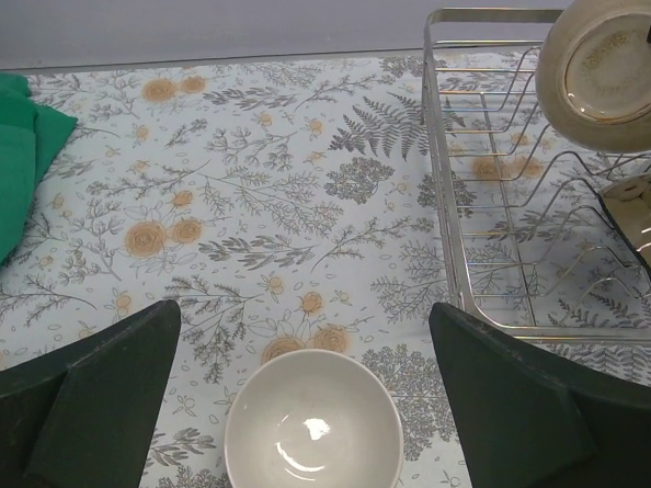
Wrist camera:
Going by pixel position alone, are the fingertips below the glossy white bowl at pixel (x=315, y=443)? No.
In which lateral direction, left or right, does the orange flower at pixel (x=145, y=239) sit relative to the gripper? Relative to my fingers, the orange flower at pixel (x=145, y=239) is on my left.
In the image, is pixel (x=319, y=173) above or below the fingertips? In the image, pixel (x=319, y=173) is above the fingertips.
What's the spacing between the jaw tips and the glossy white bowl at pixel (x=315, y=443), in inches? Straight-line range from the fingertips to the glossy white bowl at pixel (x=315, y=443): 8.7 in.
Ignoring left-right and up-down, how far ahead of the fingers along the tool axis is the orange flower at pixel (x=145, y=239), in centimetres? The forward distance from the fingertips along the gripper's axis to the orange flower at pixel (x=145, y=239) is 20.0 cm.
